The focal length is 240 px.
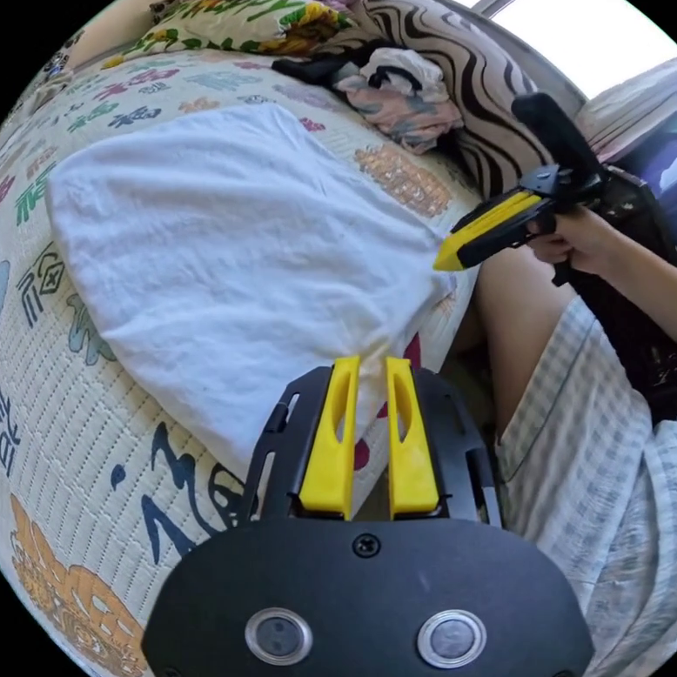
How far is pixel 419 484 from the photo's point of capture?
0.060m

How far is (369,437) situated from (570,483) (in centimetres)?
22.5

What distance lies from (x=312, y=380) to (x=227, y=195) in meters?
0.213

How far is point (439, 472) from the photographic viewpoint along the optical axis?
6.2 centimetres

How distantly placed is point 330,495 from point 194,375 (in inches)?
5.95

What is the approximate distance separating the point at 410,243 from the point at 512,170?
0.417 m

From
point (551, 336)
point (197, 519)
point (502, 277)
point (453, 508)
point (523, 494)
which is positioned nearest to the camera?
point (453, 508)

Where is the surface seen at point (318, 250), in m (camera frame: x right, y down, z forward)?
(-0.022, -0.092, 0.249)

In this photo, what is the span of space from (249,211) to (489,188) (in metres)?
0.591

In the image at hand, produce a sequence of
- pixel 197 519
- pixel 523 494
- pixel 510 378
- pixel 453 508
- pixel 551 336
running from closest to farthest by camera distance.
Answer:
pixel 453 508, pixel 197 519, pixel 523 494, pixel 551 336, pixel 510 378

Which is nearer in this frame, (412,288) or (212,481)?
(212,481)

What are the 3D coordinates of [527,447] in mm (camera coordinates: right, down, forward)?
(227, 132, 219)

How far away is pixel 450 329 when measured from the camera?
1.072 feet

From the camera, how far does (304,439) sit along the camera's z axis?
0.079 m

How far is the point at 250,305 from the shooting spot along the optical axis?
20.7 cm

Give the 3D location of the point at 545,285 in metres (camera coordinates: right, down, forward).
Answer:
(0.328, -0.092, 0.298)

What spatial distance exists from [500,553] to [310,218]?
298mm

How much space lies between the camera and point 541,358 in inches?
9.80

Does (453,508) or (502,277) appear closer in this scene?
(453,508)

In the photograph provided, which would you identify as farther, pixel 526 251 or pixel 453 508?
pixel 526 251

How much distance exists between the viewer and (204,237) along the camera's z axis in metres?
0.199

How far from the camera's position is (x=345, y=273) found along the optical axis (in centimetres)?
25.0

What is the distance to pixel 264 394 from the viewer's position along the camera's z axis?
7.32 inches
